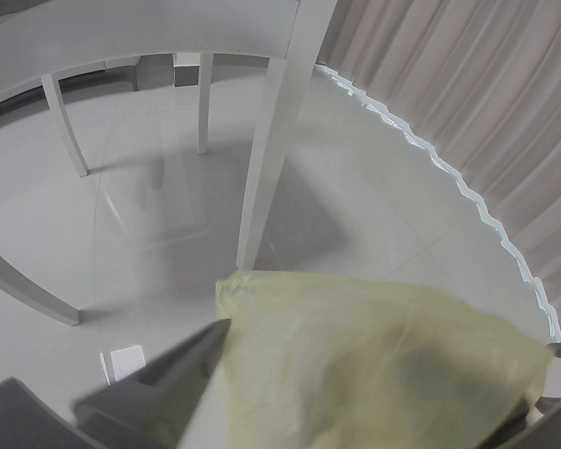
Input: Where along the depth axis is the spot at pixel column 139, row 298, counting from the camera? Round it.
Output: It's roughly 32 cm from the lens.
Input: Find the distance between the spot at pixel column 401, row 115 and the camera. Round it.
Output: 113 cm or so.
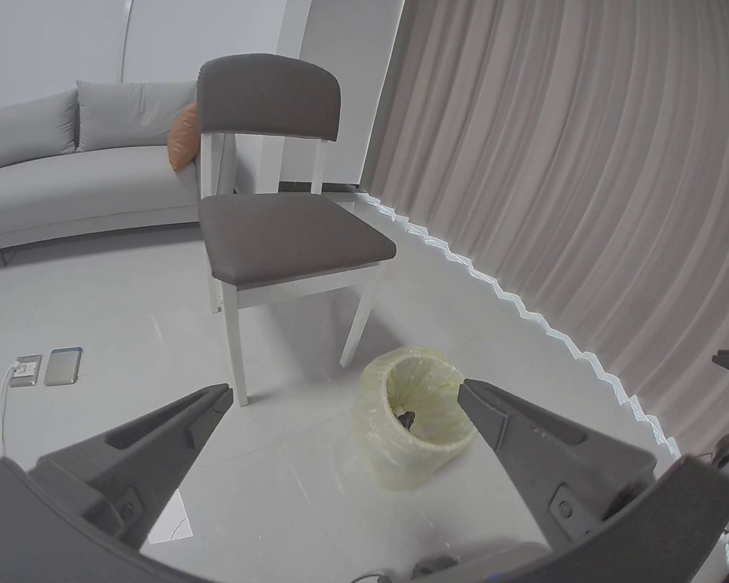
Input: Where along the depth axis is the spot at pixel column 419, row 451, counting from the camera? Round it.
Output: It's roughly 41 cm from the lens.
Input: Find the distance between the spot at pixel column 452, row 56 and the camera. Round it.
Output: 127 cm or so.
